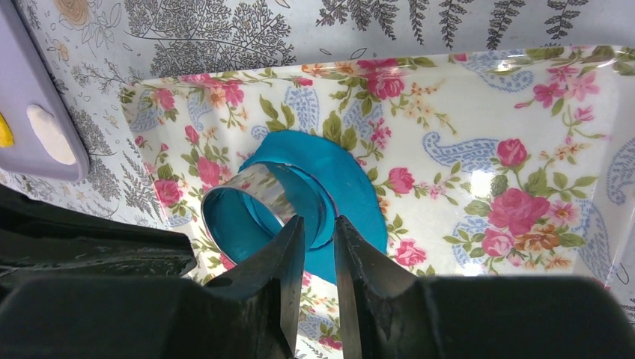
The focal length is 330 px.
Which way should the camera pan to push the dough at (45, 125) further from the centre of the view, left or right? right
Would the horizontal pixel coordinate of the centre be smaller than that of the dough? no
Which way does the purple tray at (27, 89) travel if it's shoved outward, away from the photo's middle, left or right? left
